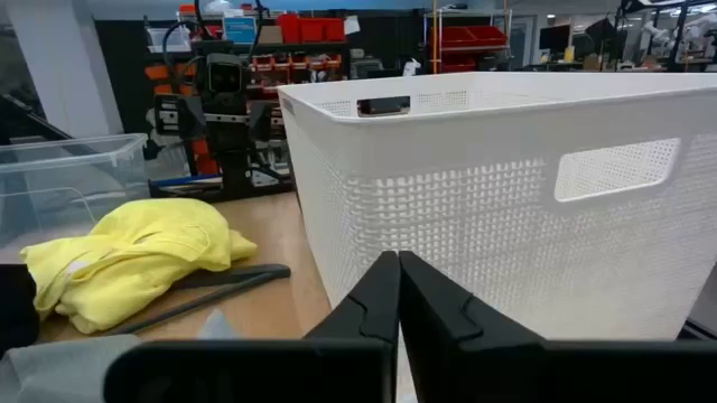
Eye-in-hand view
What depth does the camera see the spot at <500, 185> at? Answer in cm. About 17.3 centimetres.
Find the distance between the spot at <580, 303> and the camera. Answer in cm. Looks like 23.3 centimetres.
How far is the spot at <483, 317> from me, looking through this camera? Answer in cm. 6.4 centimetres or so.
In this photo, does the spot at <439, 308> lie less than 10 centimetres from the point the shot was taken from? yes
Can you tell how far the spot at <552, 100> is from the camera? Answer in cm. Looks like 40.5 centimetres.
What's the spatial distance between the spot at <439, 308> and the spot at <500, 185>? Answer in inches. That's roughly 4.8 inches.
